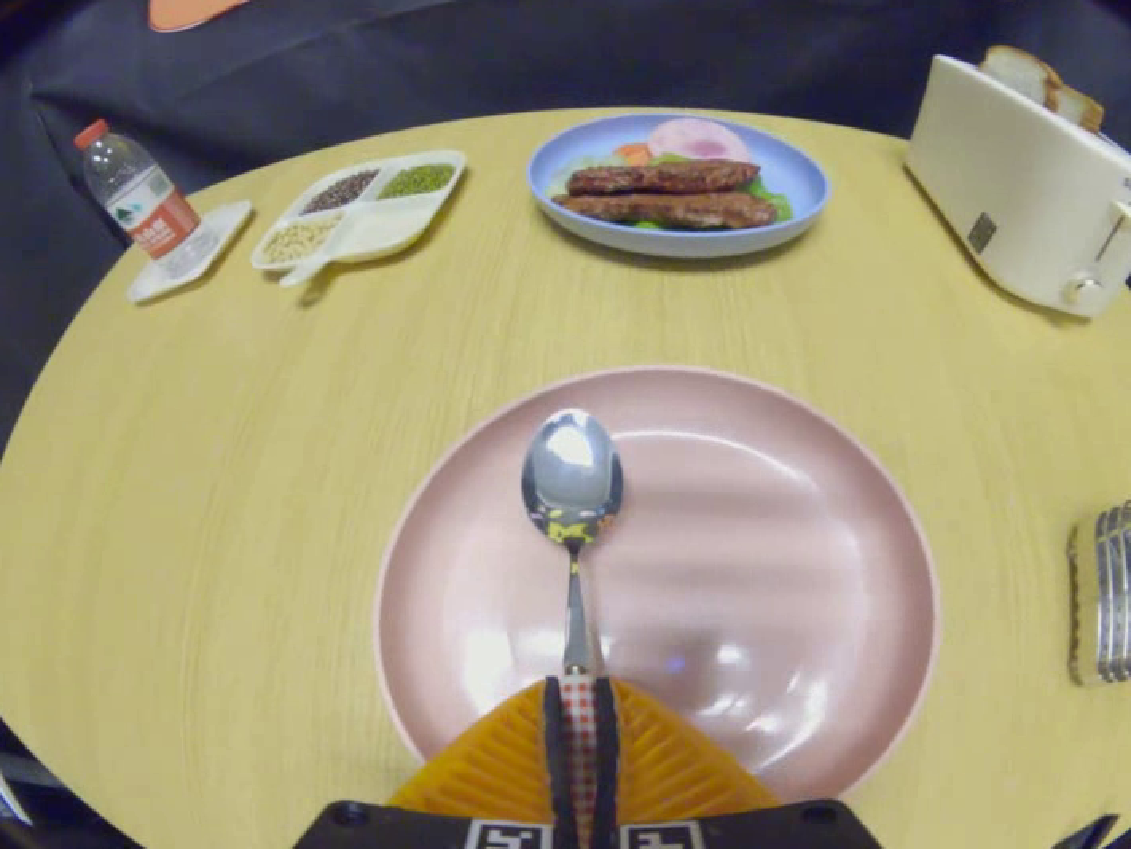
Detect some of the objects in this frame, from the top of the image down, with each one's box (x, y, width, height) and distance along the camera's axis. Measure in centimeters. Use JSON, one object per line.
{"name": "blue plate", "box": [527, 113, 303, 145], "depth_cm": 30.3}
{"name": "white divided tray", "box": [252, 150, 215, 135], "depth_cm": 29.4}
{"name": "pink plate", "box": [376, 366, 562, 434], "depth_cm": 18.5}

